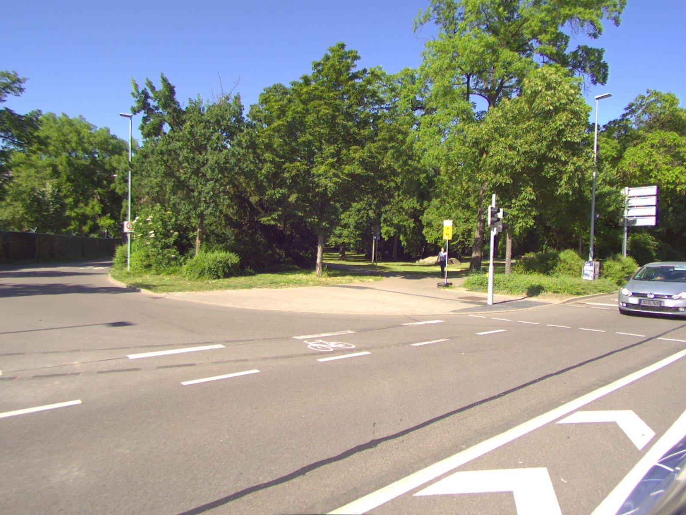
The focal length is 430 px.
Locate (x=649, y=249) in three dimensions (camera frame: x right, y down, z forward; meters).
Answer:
(20.62, -0.54, 29.51)

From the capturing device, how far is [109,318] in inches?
364

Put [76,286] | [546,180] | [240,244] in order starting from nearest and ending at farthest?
1. [76,286]
2. [546,180]
3. [240,244]

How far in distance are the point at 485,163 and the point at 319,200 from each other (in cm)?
858

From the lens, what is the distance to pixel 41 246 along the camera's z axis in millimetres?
33109

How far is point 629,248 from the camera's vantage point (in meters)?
25.9

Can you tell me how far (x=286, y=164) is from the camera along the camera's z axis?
1975cm

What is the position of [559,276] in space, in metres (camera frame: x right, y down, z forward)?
(8.72, 0.74, 17.55)

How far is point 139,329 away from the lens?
7961mm

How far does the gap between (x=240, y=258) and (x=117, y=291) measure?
25.3 ft

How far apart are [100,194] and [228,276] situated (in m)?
44.7

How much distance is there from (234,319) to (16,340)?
4065 mm

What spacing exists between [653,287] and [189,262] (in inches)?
707

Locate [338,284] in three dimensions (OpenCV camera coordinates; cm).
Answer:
(-20, 117, 1929)

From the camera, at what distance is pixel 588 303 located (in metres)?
14.4

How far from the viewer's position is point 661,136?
28103 mm

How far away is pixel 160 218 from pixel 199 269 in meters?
5.39

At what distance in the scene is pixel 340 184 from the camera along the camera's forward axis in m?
19.5

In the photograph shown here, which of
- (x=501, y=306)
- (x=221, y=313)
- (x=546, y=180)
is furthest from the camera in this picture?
(x=546, y=180)

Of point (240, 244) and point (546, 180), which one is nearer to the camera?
point (546, 180)

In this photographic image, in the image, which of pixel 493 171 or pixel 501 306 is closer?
pixel 501 306

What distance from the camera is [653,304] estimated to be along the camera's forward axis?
1155 cm

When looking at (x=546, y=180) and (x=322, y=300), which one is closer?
(x=322, y=300)
